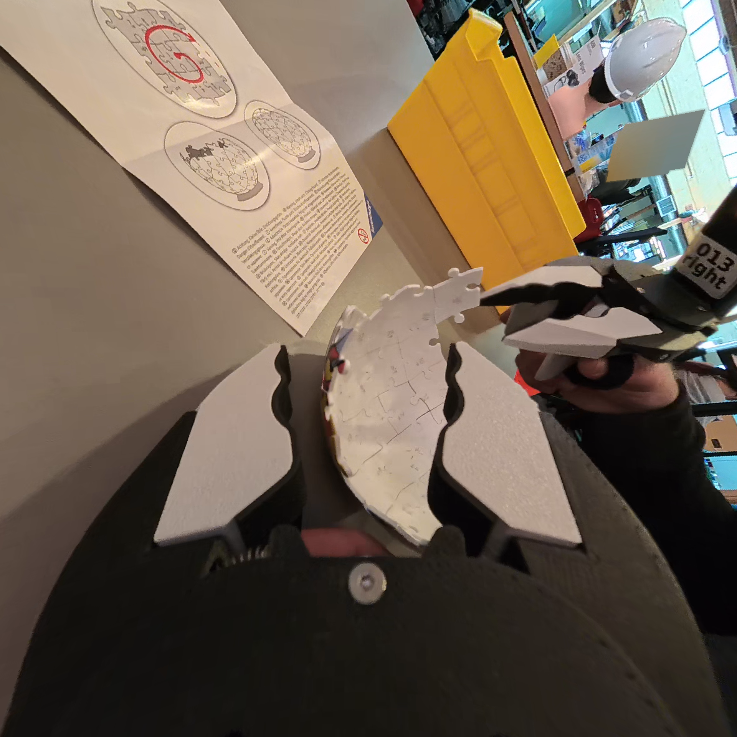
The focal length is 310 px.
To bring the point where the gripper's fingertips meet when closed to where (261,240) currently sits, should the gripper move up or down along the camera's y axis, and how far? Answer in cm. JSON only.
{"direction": "up", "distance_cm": 5.9}

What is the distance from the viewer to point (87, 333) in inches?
4.20

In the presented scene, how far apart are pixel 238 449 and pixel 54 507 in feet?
0.213

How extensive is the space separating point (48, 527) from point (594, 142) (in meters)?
2.028

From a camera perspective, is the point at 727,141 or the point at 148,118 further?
the point at 727,141

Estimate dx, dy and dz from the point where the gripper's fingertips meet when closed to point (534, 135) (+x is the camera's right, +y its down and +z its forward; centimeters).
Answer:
(22.3, -30.3, 27.3)

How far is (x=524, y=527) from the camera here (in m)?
0.060

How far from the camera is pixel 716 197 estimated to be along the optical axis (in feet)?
14.726

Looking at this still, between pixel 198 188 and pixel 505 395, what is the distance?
0.166m

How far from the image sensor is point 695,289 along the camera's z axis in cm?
21.8

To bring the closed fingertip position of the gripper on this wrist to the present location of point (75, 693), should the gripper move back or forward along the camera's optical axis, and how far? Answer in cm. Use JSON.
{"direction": "back", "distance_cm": 10.1}

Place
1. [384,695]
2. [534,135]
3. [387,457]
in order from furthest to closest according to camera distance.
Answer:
[534,135] > [387,457] > [384,695]

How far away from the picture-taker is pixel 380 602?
4.7 centimetres

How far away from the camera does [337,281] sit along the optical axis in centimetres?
20.3

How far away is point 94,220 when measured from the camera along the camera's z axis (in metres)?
0.117

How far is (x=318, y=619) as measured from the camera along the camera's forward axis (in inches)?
1.77

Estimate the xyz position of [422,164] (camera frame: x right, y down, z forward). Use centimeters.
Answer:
(5.6, -21.3, 32.3)

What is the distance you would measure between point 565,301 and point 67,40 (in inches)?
11.85

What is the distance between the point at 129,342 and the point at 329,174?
180mm

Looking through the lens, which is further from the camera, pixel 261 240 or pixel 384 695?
pixel 261 240

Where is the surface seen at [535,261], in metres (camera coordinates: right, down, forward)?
(0.181, -0.115, 0.335)

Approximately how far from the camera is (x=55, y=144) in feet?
0.376

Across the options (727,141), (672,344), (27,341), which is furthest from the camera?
(727,141)

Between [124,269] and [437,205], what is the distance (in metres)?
0.316

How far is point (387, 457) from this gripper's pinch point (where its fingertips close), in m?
0.062

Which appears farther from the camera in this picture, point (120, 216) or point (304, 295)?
point (304, 295)

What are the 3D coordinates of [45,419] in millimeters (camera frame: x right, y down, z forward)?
(-98, 15, 94)
